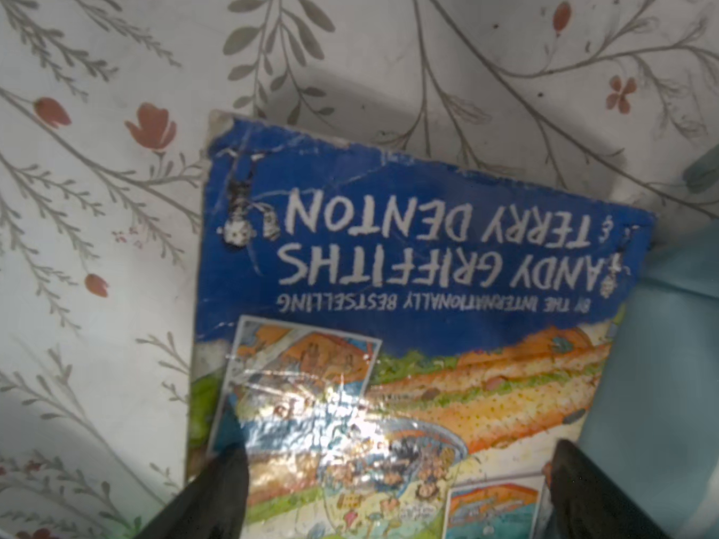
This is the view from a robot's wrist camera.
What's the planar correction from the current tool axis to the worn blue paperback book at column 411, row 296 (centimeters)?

0.5 centimeters right, then 3.4 centimeters up.

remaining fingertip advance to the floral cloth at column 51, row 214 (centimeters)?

Around 3.8 centimeters.

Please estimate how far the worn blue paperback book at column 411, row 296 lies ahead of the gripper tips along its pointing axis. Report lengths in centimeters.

Around 2.2 centimeters.

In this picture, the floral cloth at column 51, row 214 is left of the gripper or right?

Left.

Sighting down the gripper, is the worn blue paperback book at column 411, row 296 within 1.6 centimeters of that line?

No.

